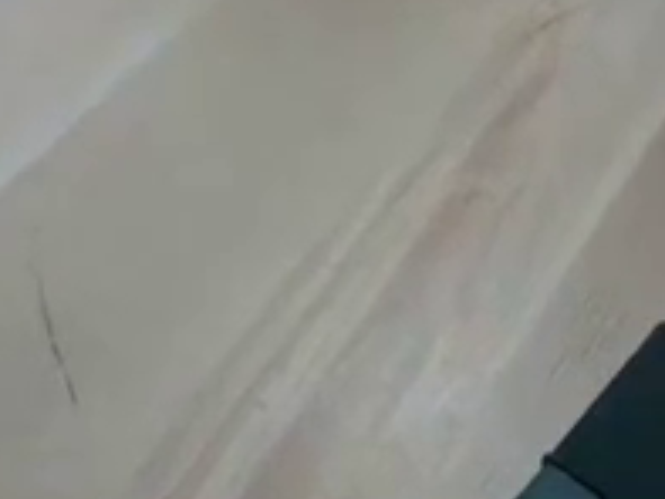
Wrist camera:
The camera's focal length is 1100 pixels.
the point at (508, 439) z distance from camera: 21.3 cm
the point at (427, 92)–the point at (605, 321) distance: 6.2 cm
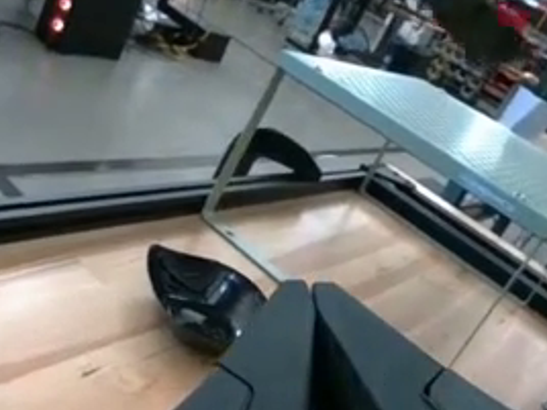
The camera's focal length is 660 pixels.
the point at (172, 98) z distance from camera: 372.4 cm
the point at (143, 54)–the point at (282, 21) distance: 120.9 cm
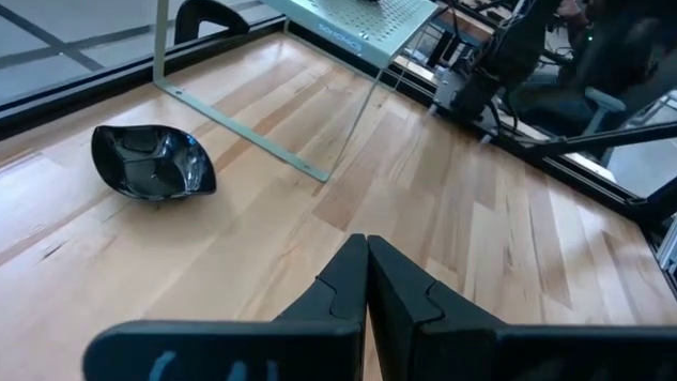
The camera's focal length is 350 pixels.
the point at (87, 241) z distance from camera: 24.2 cm
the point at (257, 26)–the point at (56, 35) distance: 183.6 cm
